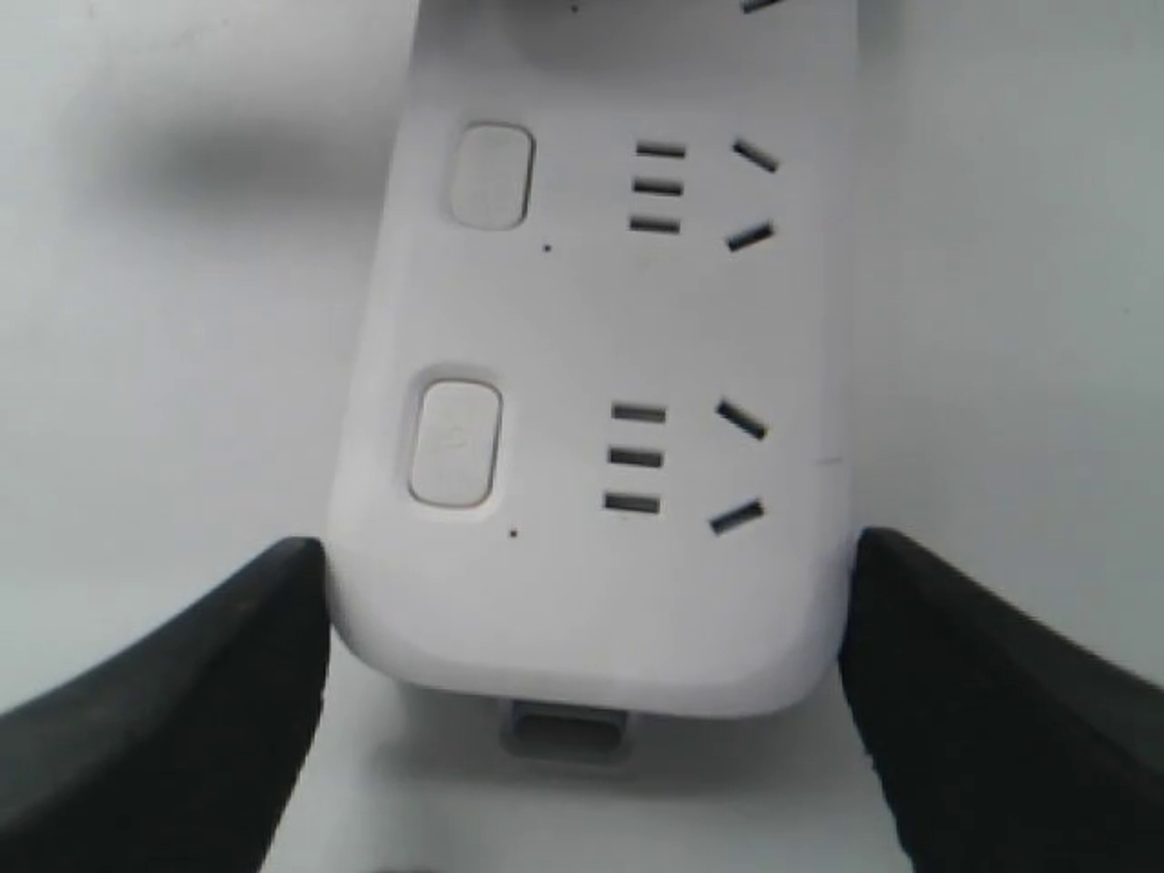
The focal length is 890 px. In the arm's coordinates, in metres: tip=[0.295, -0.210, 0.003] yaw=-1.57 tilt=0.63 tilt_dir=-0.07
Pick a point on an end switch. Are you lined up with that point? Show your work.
End switch: at (455, 441)
Spot straight below the gripper: (591, 634)
Gap right in the picture ≈ -0.018 m
Gap up in the picture ≈ 0.022 m
Picture right, in the arm's axes = (cos(yaw), sin(yaw)) = (cos(-1.57), sin(-1.57)) = (0.001, -1.000)
Picture up, in the arm's axes = (-sin(yaw), cos(yaw)) = (1.000, 0.001)
Move = gap right * picture right + gap up * picture up = -0.018 * (0.001, -1.000) + 0.022 * (1.000, 0.001) = (0.022, 0.018) m
Goal = tip + move = (0.295, -0.210) + (0.022, 0.018) = (0.317, -0.192) m
Length of the move = sqrt(0.022^2 + 0.018^2) = 0.028 m
Lined up (within 0.02 m)? 0.028 >= 0.02, so no
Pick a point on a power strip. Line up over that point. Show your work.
Power strip: at (601, 364)
Spot straight below the gripper: (591, 634)
Gap right in the picture ≈ 0.000 m
Gap up in the picture ≈ 0.032 m
Picture right, in the arm's axes = (cos(yaw), sin(yaw)) = (cos(-1.57), sin(-1.57)) = (0.001, -1.000)
Picture up, in the arm's axes = (-sin(yaw), cos(yaw)) = (1.000, 0.001)
Move = gap right * picture right + gap up * picture up = 0.000 * (0.001, -1.000) + 0.032 * (1.000, 0.001) = (0.032, 0.000) m
Goal = tip + move = (0.295, -0.210) + (0.032, 0.000) = (0.327, -0.210) m
Length of the move = sqrt(0.032^2 + 0.000^2) = 0.032 m
Already lined up (within 0.02 m)? 0.032 >= 0.02, so no
